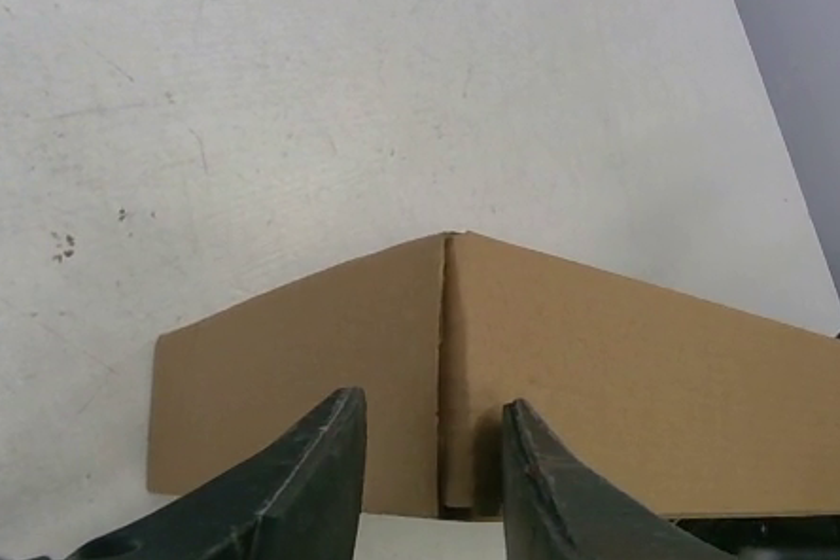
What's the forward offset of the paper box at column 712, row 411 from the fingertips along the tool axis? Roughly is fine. 32 millimeters
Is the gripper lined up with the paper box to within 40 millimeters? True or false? False
